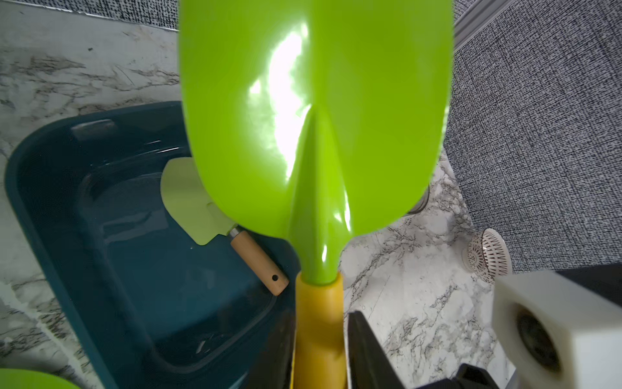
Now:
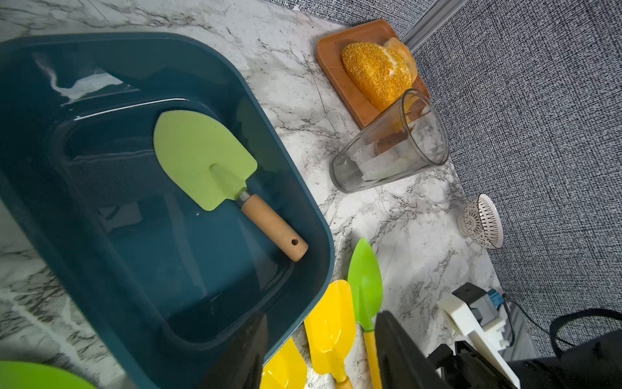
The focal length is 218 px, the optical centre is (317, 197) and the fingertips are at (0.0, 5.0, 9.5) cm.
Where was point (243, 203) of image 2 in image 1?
[232, 239]
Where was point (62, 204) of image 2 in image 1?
[80, 240]
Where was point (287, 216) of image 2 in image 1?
[271, 252]
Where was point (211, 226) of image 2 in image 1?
[202, 259]
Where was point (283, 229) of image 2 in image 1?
[265, 265]
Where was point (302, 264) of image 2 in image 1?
[283, 299]
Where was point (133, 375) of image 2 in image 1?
[107, 387]
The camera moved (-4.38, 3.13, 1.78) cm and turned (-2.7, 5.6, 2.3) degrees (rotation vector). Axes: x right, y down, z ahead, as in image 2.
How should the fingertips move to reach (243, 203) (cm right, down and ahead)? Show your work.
In image 1: (232, 239)
Lens distortion: small
Without the rotation = (232, 239) rotated by (2.7, -5.6, -2.3) degrees = (209, 234)
Shift in x = 209 - 243 = -34 px
Pixels from centre = 209 - 317 = -108 px
Depth = (focal length * move right - pixels from centre * move ahead) / shift = (218 * (-4.38) - (-108) * 1.78) / (-34) = (-954.84 - (-192.24)) / (-34) = -762.6 / (-34) = 22.4 cm
Right of the camera = (x - centre x) * depth / focal length = (243 - 317) * 22.4 / 218 = -7.6 cm
Down from the camera = (y - centre y) * depth / focal length = (203 - 197) * 22.4 / 218 = 0.6 cm
From the fingertips = (right, down, depth) - fingertips = (-7.6, 0.6, 22.4) - (0.0, 5.0, 9.5) = (-7.6, -4.4, 12.9) cm
Would closing now pinch that exact spot? no
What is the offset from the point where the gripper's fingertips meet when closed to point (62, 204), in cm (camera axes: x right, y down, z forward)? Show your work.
In image 1: (80, 240)
Lens distortion: small
Without the rotation = (80, 240) rotated by (2.7, -5.6, -2.3) degrees = (33, 245)
Shift in y = 245 - 204 = 41 px
Pixels from centre = 245 - 197 = 48 px
Depth = (focal length * move down - pixels from centre * move ahead) / shift = (218 * 3.13 - 48 * 1.78) / 41 = (682.34 - 85.44) / 41 = 596.9 / 41 = 14.6 cm
Right of the camera = (x - centre x) * depth / focal length = (62 - 317) * 14.6 / 218 = -17.1 cm
Down from the camera = (y - centre y) * depth / focal length = (204 - 197) * 14.6 / 218 = 0.5 cm
From the fingertips = (right, down, depth) - fingertips = (-17.1, 0.5, 14.6) - (0.0, 5.0, 9.5) = (-17.1, -4.5, 5.1) cm
Would closing now pinch that exact spot? no
